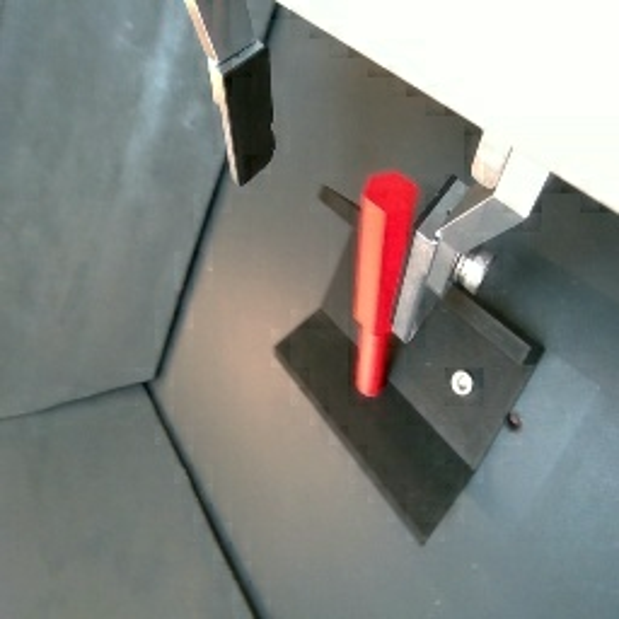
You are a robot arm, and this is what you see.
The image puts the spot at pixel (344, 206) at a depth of 202 mm.
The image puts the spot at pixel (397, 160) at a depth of 237 mm.
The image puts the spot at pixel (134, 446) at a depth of 367 mm.
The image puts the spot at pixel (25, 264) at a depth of 357 mm.
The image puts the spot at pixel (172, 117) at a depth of 325 mm.
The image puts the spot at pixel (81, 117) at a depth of 325 mm.
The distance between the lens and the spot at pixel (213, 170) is 336 mm.
